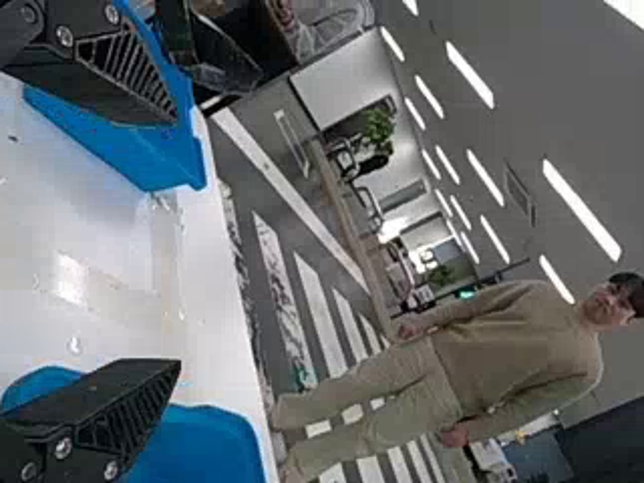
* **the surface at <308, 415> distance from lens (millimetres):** 2106
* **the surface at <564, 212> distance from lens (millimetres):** 4781
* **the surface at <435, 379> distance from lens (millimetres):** 1863
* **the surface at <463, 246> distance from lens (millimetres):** 6992
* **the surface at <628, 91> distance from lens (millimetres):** 2791
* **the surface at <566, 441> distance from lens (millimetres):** 1375
